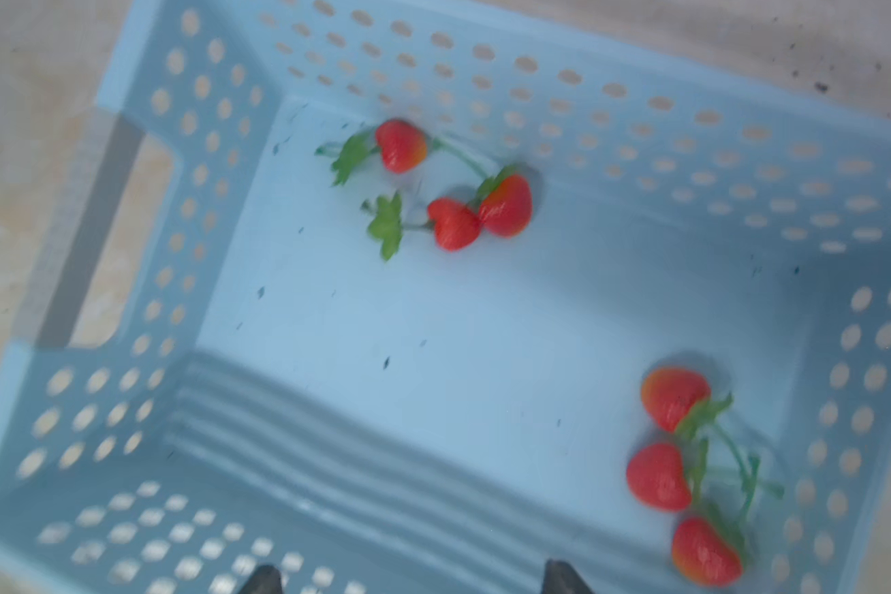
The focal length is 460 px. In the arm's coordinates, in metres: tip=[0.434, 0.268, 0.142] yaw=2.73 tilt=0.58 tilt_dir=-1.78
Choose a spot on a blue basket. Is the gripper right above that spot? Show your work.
Blue basket: at (380, 427)
Where the gripper would land: (452, 448)
Error right in the picture ≈ -0.034 m
Error up in the picture ≈ 0.007 m
Picture right, in the arm's axes = (cos(yaw), sin(yaw)) = (cos(2.73), sin(2.73)) = (-0.916, 0.400)
Picture up, in the arm's axes = (-sin(yaw), cos(yaw)) = (-0.400, -0.916)
Move = error right × picture right + error up × picture up = -0.034 × (-0.916, 0.400) + 0.007 × (-0.400, -0.916) = (0.028, -0.020) m
New position = tip + move = (0.434, 0.268) + (0.028, -0.020) = (0.462, 0.248) m
Distance to move = √(0.028² + (-0.020)²) = 0.034 m
Lined up (within 0.02 m)? 0.034 ≥ 0.02, so no
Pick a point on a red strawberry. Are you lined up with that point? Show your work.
Red strawberry: at (403, 143)
Where the gripper would land: (452, 448)
Error right in the picture ≈ -0.022 m
Error up in the picture ≈ 0.131 m
Picture right, in the arm's axes = (cos(yaw), sin(yaw)) = (cos(2.73), sin(2.73)) = (-0.916, 0.400)
Picture up, in the arm's axes = (-sin(yaw), cos(yaw)) = (-0.400, -0.916)
Move = error right × picture right + error up × picture up = -0.022 × (-0.916, 0.400) + 0.131 × (-0.400, -0.916) = (-0.032, -0.129) m
New position = tip + move = (0.434, 0.268) + (-0.032, -0.129) = (0.402, 0.139) m
Distance to move = √((-0.032)² + (-0.129)²) = 0.133 m
Lined up (within 0.02 m)? 0.133 ≥ 0.02, so no
